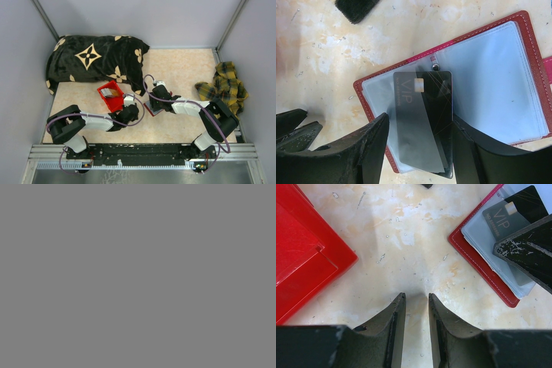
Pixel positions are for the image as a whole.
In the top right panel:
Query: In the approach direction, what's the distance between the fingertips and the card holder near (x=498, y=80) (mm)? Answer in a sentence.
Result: The along-axis distance from the fingertips to the card holder near (x=498, y=80) works out to 15 mm.
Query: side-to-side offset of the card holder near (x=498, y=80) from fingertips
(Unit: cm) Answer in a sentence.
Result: The side offset from the fingertips to the card holder near (x=498, y=80) works out to 6.6 cm to the right.
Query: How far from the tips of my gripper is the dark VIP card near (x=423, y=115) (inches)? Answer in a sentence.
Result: Measured at the fingertips, my distance to the dark VIP card near (x=423, y=115) is 0.4 in.
